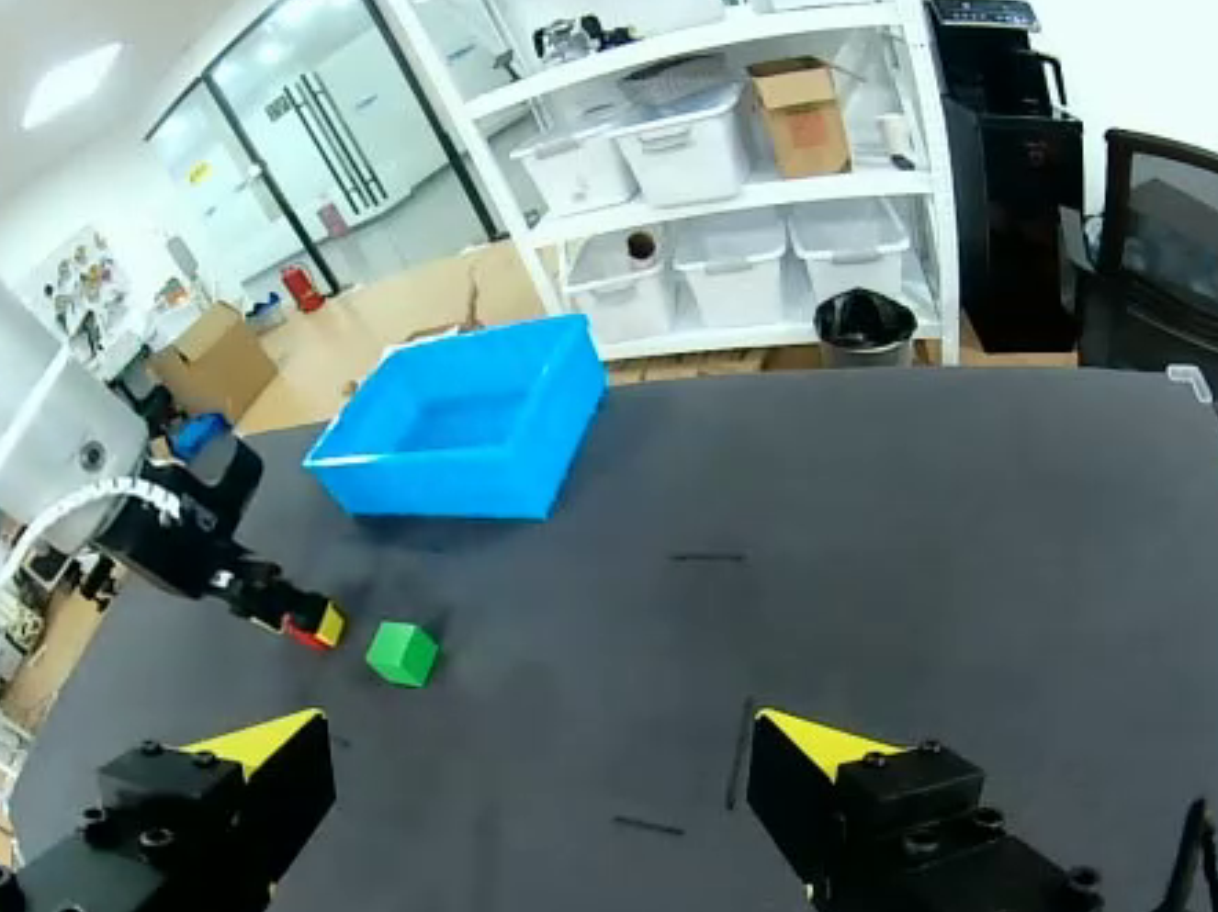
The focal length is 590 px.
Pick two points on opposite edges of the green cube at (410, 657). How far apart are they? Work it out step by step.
Actual size: about 4.2 cm
Edge pixels: (374, 639), (433, 669)
Size in pixels = sqrt((433 - 374)^2 + (669 - 639)^2) = 66 px
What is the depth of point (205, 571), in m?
0.317
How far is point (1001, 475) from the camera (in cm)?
28.5
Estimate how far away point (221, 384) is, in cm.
296.8
